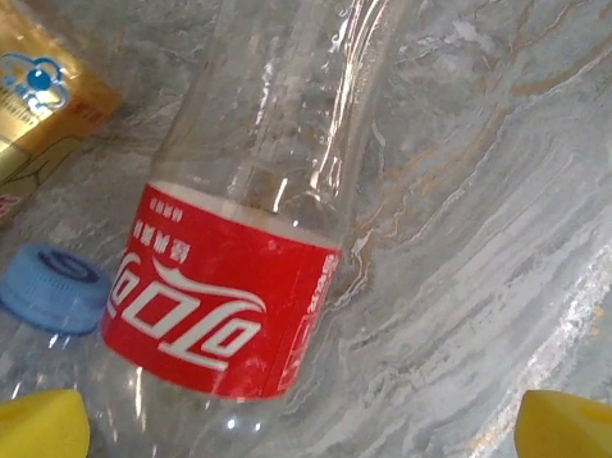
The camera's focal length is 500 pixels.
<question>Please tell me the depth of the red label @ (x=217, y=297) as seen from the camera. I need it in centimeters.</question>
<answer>12.6 cm.</answer>
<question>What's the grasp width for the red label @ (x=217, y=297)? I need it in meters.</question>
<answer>0.056 m.</answer>
